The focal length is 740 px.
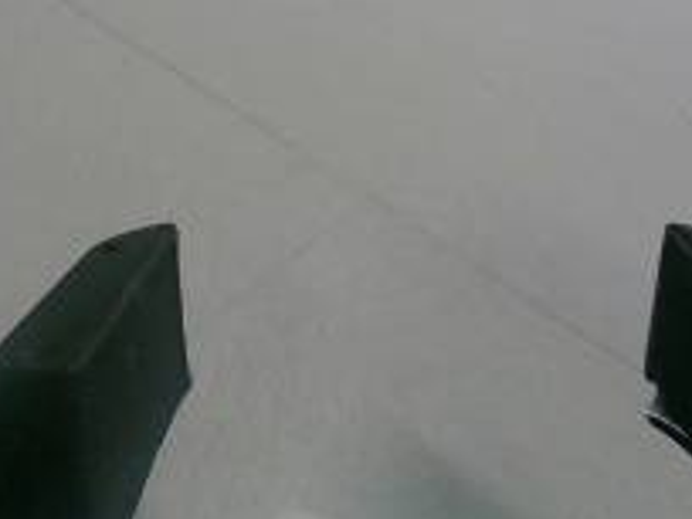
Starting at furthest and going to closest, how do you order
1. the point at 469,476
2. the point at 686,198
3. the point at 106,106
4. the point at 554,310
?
the point at 106,106 → the point at 686,198 → the point at 554,310 → the point at 469,476

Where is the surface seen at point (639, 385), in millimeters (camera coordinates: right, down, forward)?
(64, 27, 160)

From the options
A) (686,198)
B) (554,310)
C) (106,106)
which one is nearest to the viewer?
(554,310)

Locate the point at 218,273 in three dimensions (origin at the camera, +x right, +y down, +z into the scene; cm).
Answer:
(-3.1, 0.3, 18.3)

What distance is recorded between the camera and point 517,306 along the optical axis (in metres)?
0.174

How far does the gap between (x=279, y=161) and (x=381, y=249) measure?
4.3 centimetres

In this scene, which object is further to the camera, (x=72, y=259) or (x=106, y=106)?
(x=106, y=106)

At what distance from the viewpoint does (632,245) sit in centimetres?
18.6

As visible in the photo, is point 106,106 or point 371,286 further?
point 106,106

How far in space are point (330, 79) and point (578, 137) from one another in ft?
0.256

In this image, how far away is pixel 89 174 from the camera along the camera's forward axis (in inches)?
8.15

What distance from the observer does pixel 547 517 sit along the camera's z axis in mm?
143

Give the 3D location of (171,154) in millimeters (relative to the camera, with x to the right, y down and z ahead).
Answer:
(-50, -30, 212)

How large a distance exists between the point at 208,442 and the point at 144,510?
0.058 feet

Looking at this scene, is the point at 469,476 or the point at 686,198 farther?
the point at 686,198

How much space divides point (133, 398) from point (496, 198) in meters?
0.135

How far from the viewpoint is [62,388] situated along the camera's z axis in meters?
0.067

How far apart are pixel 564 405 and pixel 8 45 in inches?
8.39

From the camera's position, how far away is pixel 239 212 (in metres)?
0.196

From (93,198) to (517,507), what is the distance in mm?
134

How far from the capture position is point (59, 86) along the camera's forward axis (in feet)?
0.766

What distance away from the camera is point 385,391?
0.161 meters

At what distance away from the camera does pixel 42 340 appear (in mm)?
71
